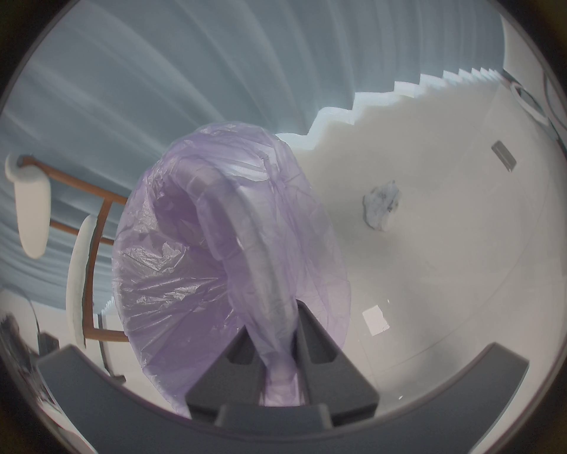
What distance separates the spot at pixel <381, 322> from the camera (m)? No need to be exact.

0.28

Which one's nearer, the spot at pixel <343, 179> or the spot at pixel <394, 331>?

spot at pixel <394, 331>

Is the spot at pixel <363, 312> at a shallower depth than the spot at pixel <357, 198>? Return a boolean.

true

